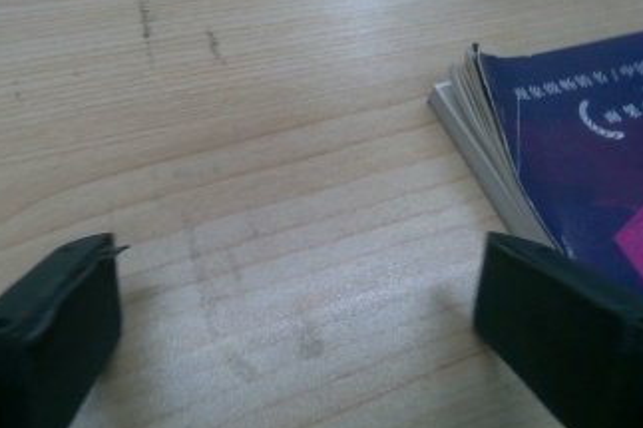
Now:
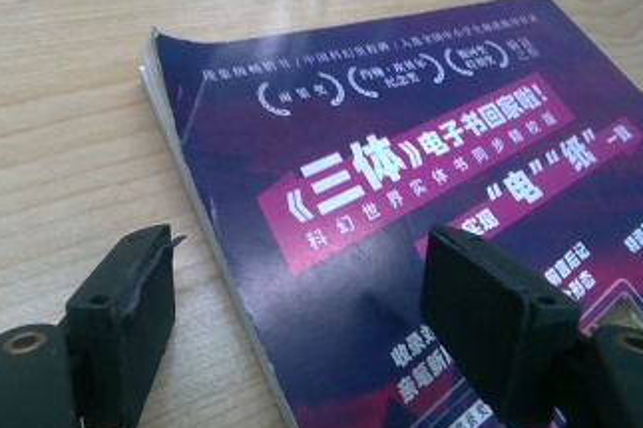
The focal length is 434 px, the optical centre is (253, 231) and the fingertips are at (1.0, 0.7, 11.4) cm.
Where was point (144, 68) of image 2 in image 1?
[445, 87]
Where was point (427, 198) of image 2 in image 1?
out of view
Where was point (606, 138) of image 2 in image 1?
out of view
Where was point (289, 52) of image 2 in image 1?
[601, 64]
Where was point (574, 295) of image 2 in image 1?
out of view
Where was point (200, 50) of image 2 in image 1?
[505, 66]
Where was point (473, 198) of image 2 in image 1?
out of view
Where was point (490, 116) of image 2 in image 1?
out of view
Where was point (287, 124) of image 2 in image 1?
[624, 148]
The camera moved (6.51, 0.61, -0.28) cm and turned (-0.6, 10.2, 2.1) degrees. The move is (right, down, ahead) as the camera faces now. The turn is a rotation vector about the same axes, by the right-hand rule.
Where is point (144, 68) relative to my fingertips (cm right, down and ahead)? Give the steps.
Same point in image 1: (445, 87)
Lens distortion: small
Corrected for the turn = (445, 87) rotated by (0.6, -10.2, -2.1) degrees = (354, 85)
Shift in x = 354 - 144 = 210 px
Pixels from centre = 354 - 253 = 101 px
Depth = (focal length * move right - pixels from centre * move ahead) / shift = (434 * 6.51 - 101 * (-0.28)) / 210 = (2825.34 - (-28.28)) / 210 = 2853.62 / 210 = 13.6 cm
Right of the camera = (x - centre x) * depth / focal length = (144 - 253) * 13.6 / 434 = -3.4 cm
Down from the camera = (y - centre y) * depth / focal length = (68 - 231) * 13.6 / 434 = -5.1 cm
From the fingertips = (right, down, depth) - fingertips = (-3.4, -5.1, 13.6) - (1.0, 0.7, 11.4) = (-4.4, -5.8, 2.2) cm
Would closing now pinch that exact spot? no
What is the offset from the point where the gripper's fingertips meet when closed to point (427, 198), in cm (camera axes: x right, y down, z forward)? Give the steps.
Same point in image 1: out of view, so can't triangulate
Depth ≈ 12.9 cm
Right of the camera = (x - centre x) * depth / focal length = (427 - 253) * 12.9 / 434 = 5.2 cm
Down from the camera = (y - centre y) * depth / focal length = (198 - 231) * 12.9 / 434 = -1.0 cm
From the fingertips = (right, down, depth) - fingertips = (5.2, -1.0, 12.9) - (1.0, 0.7, 11.4) = (4.2, -1.7, 1.5) cm
Would closing now pinch that exact spot? no
